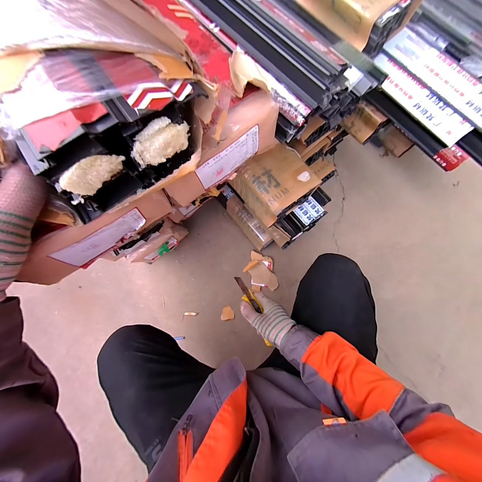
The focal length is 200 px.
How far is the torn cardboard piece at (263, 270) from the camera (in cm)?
77.8
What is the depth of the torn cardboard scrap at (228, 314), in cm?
76.4
